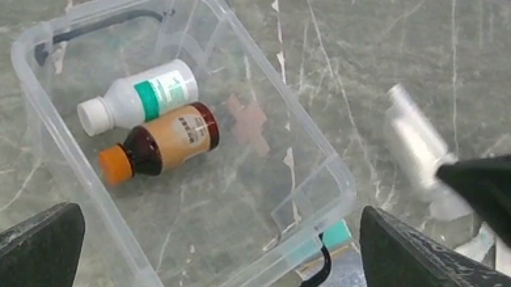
Operator: After giving the photo a quarter turn to the right, is the gripper above or below the orange cap located at 114,163?
A) below
B) above
Robot: A) below
Operator: If I pad the canvas so the white bottle located at 140,97 ends up centred, which side needs the extra padding, right or left?
A) right
B) left
Robot: B) left
Operator: From the camera's view, which way would the white bottle located at 140,97 have to be slid to move it toward the gripper, right or left?
A) left
B) right
Robot: B) right
Operator: Scrolling through this picture from its upper end, which of the white bottle located at 140,97 or the orange cap located at 114,163 do you come across first?
A) the white bottle
B) the orange cap
Robot: A) the white bottle
Operator: To drag a selection box from the center of the orange cap located at 114,163 to the center of the white bottle located at 140,97 in top-origin pixel coordinates, would the y displacement be negative or positive?
A) positive
B) negative
Robot: B) negative
